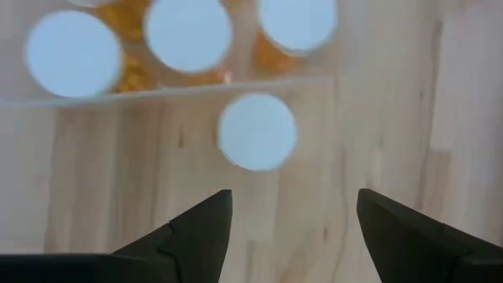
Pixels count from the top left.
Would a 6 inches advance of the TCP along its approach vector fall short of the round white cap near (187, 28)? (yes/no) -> no
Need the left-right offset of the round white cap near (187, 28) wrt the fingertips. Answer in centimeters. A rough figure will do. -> left by 5 centimeters
